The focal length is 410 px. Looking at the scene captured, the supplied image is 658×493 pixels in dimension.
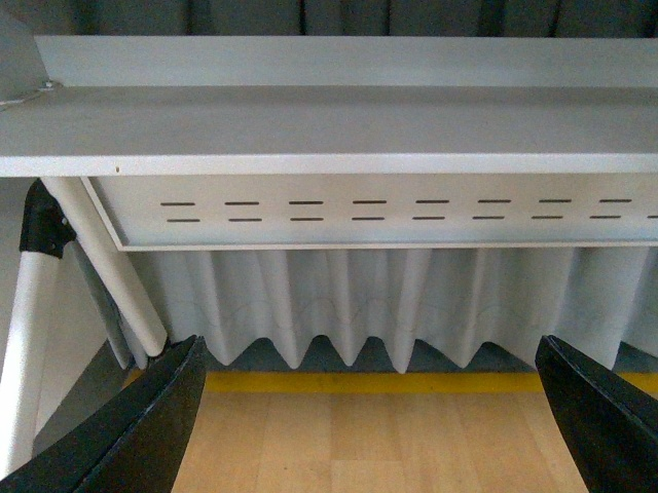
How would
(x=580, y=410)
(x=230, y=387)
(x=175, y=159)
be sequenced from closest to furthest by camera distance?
(x=580, y=410)
(x=175, y=159)
(x=230, y=387)

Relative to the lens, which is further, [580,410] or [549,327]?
[549,327]

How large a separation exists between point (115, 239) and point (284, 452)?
434 millimetres

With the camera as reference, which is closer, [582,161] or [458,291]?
[582,161]

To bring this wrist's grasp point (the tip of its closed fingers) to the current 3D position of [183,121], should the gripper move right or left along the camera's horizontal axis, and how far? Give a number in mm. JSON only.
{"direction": "left", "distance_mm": 164}

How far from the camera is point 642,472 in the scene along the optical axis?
7.0cm

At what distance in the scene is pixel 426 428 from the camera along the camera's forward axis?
0.721 metres

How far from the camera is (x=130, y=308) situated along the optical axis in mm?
612

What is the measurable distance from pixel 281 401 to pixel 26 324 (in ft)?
1.478

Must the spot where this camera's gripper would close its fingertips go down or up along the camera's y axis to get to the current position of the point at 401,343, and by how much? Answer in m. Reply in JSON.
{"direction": "down", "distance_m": 0.144}

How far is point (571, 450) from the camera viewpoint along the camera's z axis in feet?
0.285

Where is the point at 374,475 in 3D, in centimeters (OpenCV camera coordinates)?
(7.4, 35.5, 65.1)

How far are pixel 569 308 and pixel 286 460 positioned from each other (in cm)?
55.8

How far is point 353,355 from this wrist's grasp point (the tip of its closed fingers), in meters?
0.698

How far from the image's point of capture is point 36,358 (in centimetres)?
46.5

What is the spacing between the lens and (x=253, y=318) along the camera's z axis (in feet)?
2.568

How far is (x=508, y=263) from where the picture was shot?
709 mm

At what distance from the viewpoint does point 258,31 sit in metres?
0.519

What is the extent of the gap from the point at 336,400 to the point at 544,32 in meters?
0.675

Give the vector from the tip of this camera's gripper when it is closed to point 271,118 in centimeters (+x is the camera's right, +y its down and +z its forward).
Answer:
(-7.0, -16.5, 33.8)

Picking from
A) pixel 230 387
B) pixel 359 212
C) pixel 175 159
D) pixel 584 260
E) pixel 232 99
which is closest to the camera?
pixel 175 159

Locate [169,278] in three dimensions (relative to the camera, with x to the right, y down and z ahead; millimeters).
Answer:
(-273, 45, 702)

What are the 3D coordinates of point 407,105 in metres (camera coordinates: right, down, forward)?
(0.093, -0.173, 0.480)

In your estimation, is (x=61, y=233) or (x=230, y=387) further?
(x=230, y=387)

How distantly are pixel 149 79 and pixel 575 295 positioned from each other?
0.750m

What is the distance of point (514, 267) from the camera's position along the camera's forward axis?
0.710 m
